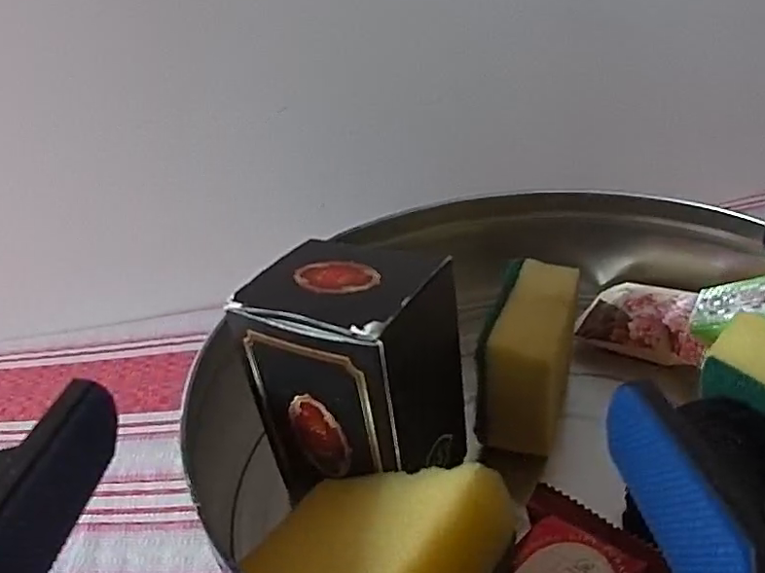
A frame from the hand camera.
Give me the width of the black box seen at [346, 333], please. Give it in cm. 6.4 cm.
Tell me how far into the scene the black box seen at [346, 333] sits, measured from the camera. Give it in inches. 5.9 in.
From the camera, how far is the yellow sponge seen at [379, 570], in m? 0.121 m.
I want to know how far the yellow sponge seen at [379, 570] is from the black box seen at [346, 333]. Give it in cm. 6.1 cm.
